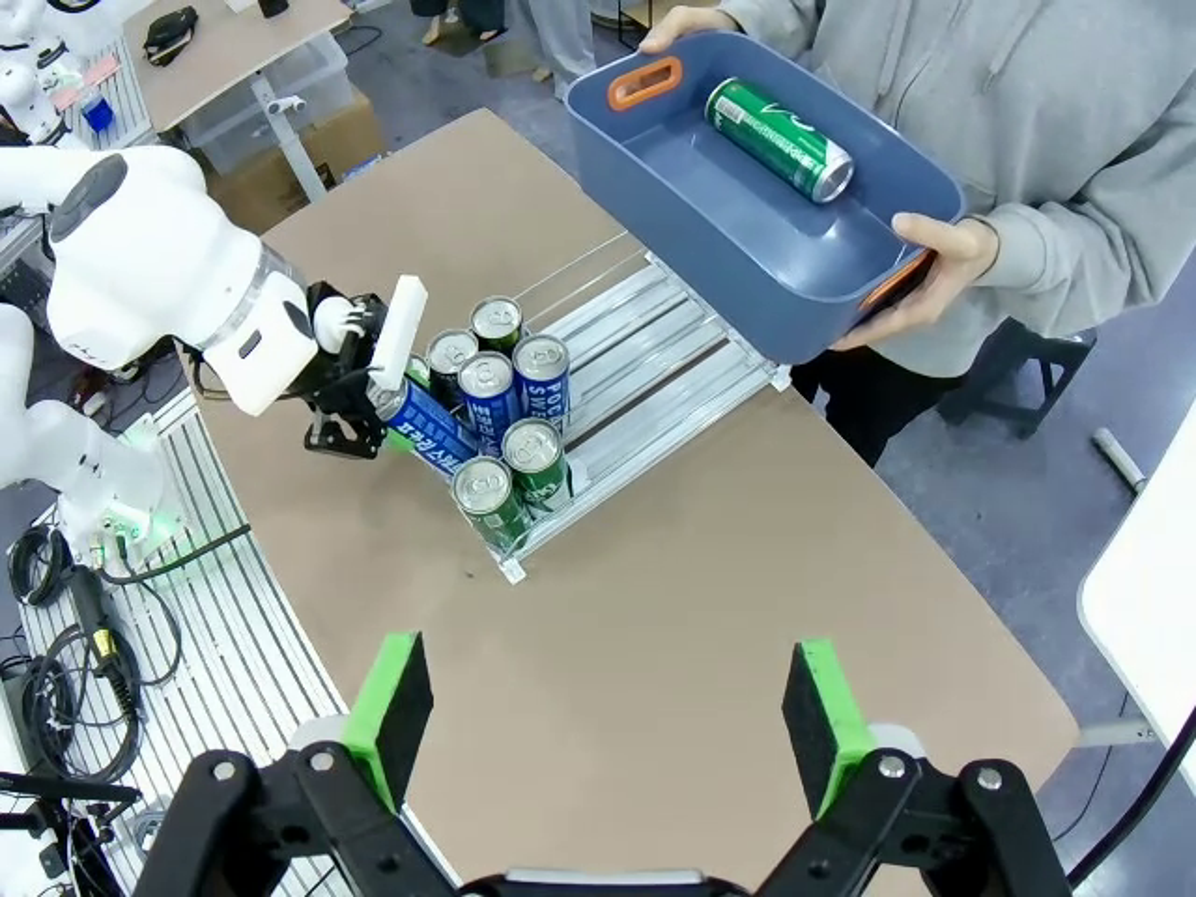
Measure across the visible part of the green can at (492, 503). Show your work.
True size ≈ 4.4 cm
Edges: (471, 521), (513, 488)
Size in the image = √((513 - 471)² + (521 - 488)²) = 53 px
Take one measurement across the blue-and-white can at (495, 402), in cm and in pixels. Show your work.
True size ≈ 4.6 cm
Edges: (469, 411), (517, 396)
Size in the image = √((517 - 469)² + (411 - 396)²) = 50 px
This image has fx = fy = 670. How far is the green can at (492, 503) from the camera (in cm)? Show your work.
Depth = focal length × true size / size in the image = 670 × 4.4 / 53 = 55.6 cm
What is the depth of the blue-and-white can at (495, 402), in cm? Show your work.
Depth = focal length × true size / size in the image = 670 × 4.6 / 50 = 61.6 cm
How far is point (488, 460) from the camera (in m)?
0.57
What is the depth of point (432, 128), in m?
2.17
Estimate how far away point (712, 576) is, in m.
0.66
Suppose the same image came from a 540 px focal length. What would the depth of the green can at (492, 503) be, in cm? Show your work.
Depth = focal length × true size / size in the image = 540 × 4.4 / 53 = 44.8 cm
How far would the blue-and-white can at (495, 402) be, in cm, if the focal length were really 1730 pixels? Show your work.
Depth = focal length × true size / size in the image = 1730 × 4.6 / 50 = 159.2 cm
